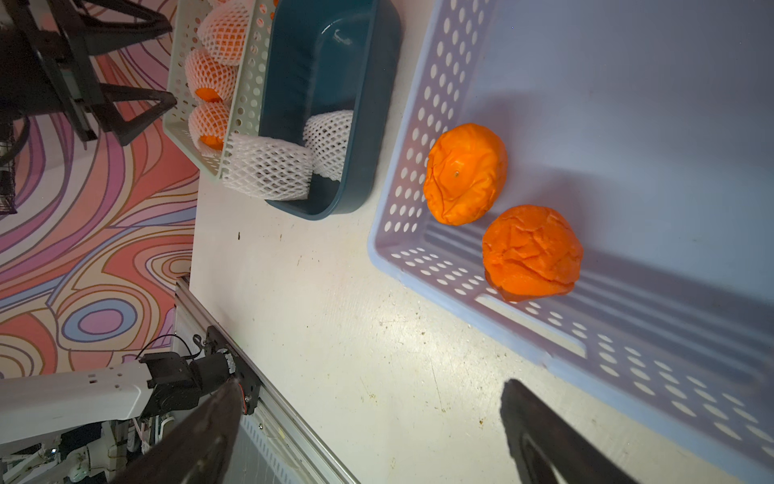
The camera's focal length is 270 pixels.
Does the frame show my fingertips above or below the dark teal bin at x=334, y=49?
Below
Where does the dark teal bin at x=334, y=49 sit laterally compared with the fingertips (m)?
Left: 0.056 m
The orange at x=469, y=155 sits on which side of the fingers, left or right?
Right
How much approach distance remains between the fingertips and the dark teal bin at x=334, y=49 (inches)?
Roughly 14.4 in
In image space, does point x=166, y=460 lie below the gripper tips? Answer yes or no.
Yes
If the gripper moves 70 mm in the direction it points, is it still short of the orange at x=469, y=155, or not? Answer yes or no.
Yes
